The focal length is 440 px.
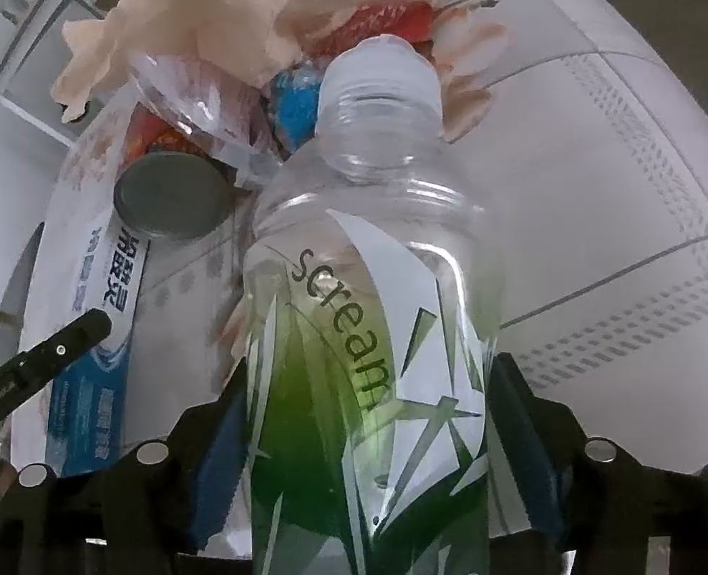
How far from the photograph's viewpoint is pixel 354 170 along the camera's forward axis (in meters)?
0.113

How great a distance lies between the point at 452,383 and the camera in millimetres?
93

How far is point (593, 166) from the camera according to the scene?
5.40 inches

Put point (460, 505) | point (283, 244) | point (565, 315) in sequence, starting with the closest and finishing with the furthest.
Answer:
point (460, 505)
point (283, 244)
point (565, 315)

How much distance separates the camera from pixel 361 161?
0.115 m

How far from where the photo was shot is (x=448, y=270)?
100mm

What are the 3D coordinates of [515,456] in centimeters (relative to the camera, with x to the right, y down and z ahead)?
(3.7, 4.0, 9.2)

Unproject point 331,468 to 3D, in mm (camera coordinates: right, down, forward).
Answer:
(-5, 38, 86)

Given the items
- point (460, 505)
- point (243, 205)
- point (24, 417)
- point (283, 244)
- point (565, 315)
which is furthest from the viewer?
point (24, 417)

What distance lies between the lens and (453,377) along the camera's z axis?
0.094 metres

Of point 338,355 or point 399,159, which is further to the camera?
point 399,159

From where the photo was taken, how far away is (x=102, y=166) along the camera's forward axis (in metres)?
0.447

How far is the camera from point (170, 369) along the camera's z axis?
0.750 ft

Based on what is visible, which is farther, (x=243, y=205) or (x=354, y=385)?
(x=243, y=205)

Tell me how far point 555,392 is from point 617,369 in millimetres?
21

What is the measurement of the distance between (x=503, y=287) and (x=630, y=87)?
10.4 cm

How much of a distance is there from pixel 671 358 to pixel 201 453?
127 millimetres

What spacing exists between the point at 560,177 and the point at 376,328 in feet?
0.321

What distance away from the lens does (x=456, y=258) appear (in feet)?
0.335

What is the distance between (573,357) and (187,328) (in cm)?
19.3

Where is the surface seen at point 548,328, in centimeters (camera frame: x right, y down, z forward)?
(6.1, 1.4, 12.9)

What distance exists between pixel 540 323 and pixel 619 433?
1.75 inches
